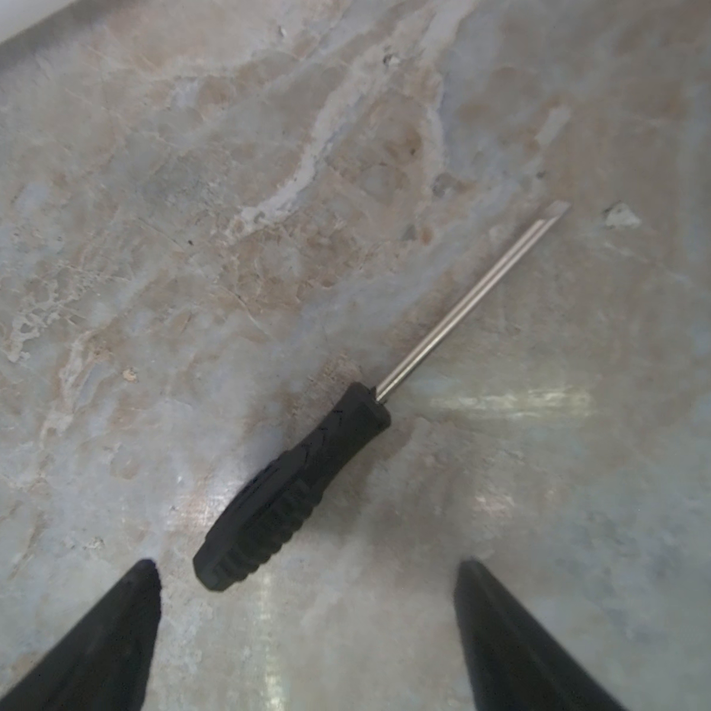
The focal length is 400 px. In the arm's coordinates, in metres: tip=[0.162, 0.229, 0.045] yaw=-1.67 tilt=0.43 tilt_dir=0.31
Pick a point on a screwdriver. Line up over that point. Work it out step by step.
Screwdriver: at (292, 487)
Going straight down, the gripper lands at: (344, 517)
Offset right in the picture ≈ -0.013 m
Offset up in the picture ≈ 0.014 m
Picture right, in the arm's axes = (cos(yaw), sin(yaw)) = (cos(-1.67), sin(-1.67)) = (-0.099, -0.995)
Picture up, in the arm's axes = (-sin(yaw), cos(yaw)) = (0.995, -0.099)
Move = offset right · picture right + offset up · picture up = -0.013 · (-0.099, -0.995) + 0.014 · (0.995, -0.099) = (0.015, 0.012) m
Target = tip + move = (0.162, 0.229) + (0.015, 0.012) = (0.177, 0.241) m
Length of the move = √(0.015² + 0.012²) = 0.019 m
Lined up before moving (within 0.02 m)? 0.019 < 0.02, so yes
